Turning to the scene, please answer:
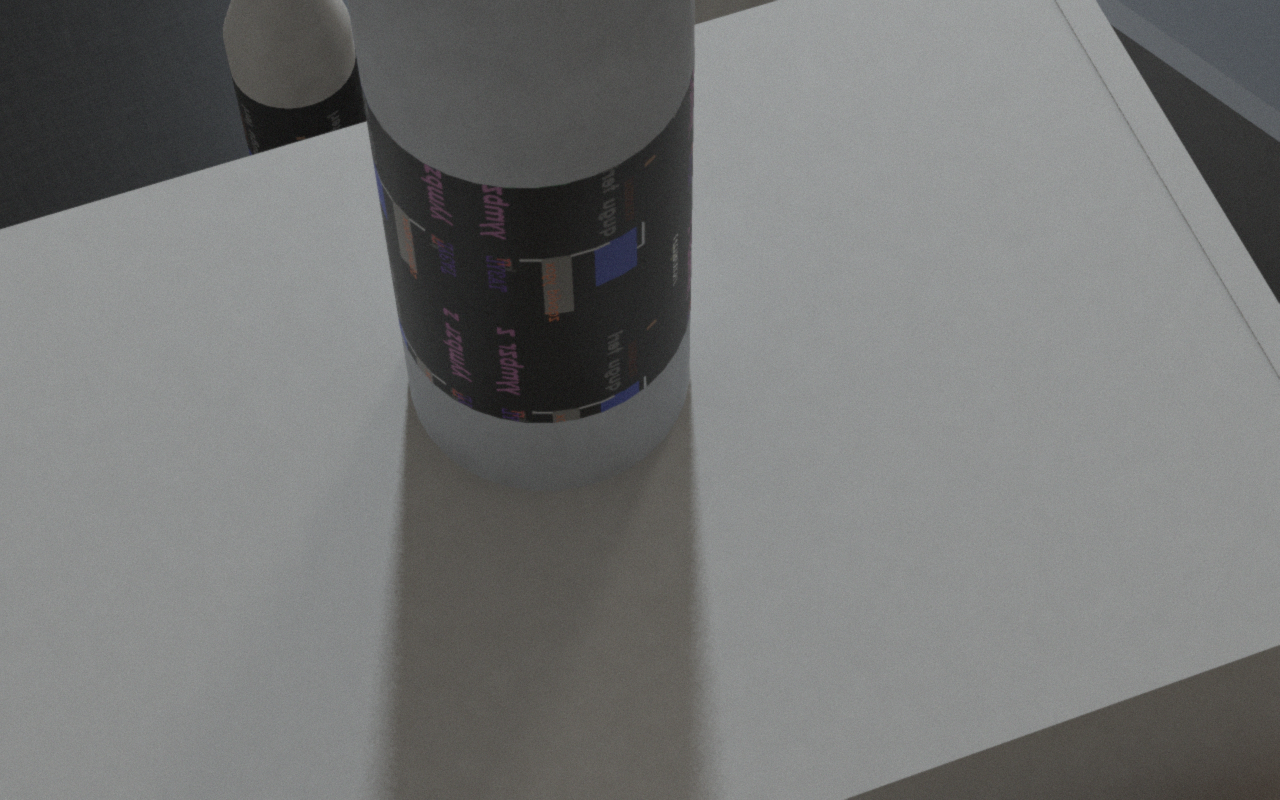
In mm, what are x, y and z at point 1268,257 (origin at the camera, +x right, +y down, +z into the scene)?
(290, -66, 1189)

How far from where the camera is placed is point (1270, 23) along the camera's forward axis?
1379 mm

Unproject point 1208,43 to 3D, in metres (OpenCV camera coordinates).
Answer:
(0.303, -0.190, 1.372)

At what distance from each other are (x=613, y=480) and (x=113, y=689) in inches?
6.34

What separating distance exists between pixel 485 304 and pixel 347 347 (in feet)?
0.403

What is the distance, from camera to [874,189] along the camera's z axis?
841mm

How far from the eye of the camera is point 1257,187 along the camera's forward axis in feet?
3.810

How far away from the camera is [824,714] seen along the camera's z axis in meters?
0.743

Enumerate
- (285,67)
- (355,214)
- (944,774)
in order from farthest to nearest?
(285,67), (355,214), (944,774)

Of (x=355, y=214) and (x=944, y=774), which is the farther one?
(x=355, y=214)

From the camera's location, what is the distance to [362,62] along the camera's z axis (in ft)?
2.129

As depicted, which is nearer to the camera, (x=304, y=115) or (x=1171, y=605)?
(x=1171, y=605)

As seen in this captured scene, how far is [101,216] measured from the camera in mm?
838

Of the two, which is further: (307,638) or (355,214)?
(355,214)

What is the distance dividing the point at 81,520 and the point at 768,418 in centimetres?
21.2

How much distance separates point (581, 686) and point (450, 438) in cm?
8.7

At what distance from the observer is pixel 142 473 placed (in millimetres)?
787

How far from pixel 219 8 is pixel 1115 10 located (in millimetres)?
499

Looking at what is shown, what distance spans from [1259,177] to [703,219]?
413mm

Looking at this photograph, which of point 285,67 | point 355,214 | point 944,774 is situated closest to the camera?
point 944,774

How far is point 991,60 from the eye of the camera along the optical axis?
2.850ft

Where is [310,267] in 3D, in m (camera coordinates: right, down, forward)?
(-0.106, -0.043, 0.827)

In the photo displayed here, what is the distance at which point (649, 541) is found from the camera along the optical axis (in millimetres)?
773
